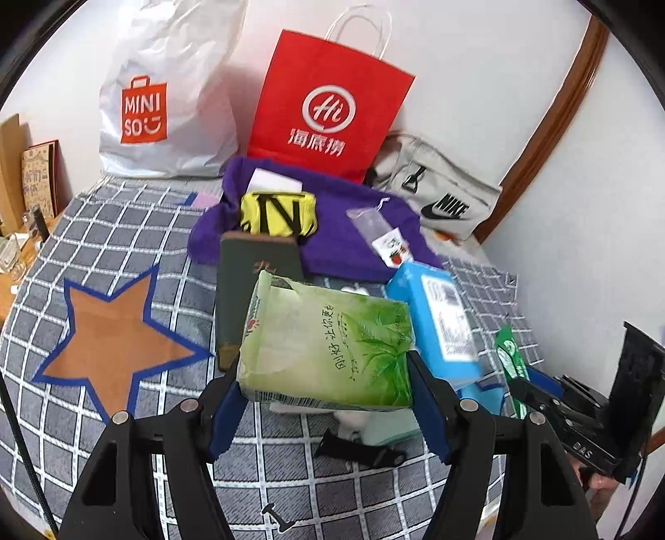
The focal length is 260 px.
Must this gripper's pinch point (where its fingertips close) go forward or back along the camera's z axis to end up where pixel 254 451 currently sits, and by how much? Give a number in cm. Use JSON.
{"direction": "forward", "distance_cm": 4.3}

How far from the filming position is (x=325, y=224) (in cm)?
39.2

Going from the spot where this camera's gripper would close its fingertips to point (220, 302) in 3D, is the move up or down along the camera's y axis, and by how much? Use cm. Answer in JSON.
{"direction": "up", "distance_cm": 2.4}

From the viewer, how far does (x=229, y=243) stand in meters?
0.224

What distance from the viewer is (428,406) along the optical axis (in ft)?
0.261

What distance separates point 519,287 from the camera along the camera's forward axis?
0.603 meters

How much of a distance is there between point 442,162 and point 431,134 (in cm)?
12.7

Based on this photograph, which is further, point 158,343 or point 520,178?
point 520,178

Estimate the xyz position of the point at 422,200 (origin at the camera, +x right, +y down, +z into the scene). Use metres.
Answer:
(0.196, -0.184, 0.481)

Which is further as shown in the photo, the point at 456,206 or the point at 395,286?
the point at 456,206

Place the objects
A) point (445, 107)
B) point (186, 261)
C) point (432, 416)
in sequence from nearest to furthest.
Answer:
point (432, 416), point (186, 261), point (445, 107)

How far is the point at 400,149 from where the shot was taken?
1.412 ft

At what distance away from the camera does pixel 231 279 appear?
20.0 centimetres

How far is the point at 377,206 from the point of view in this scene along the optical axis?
476 millimetres

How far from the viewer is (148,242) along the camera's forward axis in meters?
0.254

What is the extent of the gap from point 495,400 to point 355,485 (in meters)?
0.246

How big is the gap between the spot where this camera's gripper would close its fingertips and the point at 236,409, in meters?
0.059

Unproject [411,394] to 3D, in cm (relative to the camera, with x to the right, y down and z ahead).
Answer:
(3.4, 4.4, 9.5)

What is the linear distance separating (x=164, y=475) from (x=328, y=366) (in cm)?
18.0

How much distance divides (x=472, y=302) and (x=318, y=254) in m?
0.318

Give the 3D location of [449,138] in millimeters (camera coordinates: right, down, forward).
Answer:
(305, -378, 507)

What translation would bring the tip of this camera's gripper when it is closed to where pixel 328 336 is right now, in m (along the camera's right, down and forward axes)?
(0.000, -0.016, -0.032)

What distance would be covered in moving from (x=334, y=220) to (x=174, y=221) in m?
0.247

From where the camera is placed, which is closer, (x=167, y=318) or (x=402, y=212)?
(x=167, y=318)

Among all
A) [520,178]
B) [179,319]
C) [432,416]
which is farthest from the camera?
[520,178]

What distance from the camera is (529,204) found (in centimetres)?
56.7

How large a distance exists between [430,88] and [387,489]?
2.278 ft
